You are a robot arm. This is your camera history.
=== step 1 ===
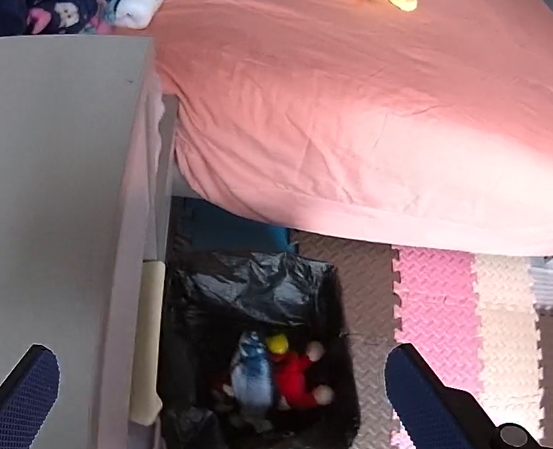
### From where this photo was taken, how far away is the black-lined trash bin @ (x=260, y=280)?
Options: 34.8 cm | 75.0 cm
75.0 cm

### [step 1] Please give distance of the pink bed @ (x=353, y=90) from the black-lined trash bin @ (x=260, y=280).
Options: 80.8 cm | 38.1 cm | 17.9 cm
38.1 cm

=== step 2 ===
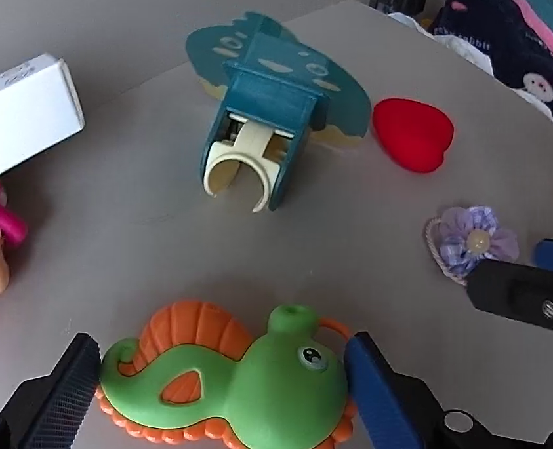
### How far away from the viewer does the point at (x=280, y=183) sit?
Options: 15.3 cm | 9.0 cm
15.3 cm

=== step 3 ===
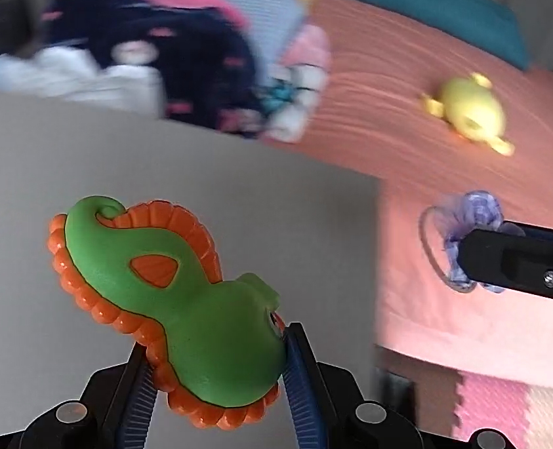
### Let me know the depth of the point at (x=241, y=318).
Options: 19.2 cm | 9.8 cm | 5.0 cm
9.8 cm

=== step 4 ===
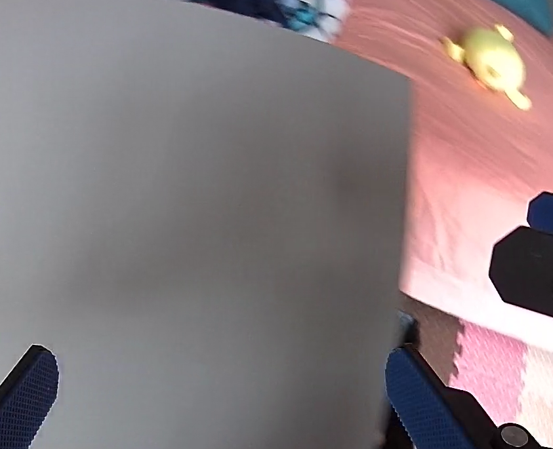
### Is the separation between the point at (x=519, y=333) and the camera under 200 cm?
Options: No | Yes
Yes

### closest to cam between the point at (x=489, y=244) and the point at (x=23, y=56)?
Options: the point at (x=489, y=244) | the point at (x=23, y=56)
the point at (x=23, y=56)

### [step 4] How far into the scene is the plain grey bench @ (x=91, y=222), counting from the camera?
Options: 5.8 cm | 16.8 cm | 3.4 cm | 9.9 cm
16.8 cm

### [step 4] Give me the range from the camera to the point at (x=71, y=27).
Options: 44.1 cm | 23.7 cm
23.7 cm

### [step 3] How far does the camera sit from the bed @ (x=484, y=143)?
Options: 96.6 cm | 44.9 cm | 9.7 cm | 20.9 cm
96.6 cm

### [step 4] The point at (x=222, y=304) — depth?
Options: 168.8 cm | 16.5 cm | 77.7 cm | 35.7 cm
16.5 cm

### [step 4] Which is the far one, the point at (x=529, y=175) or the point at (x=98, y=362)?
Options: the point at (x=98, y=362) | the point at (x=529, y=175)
the point at (x=529, y=175)

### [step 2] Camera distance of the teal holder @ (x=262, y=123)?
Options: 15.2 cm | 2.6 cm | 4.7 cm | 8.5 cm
15.2 cm

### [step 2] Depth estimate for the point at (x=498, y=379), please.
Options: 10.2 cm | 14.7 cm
14.7 cm

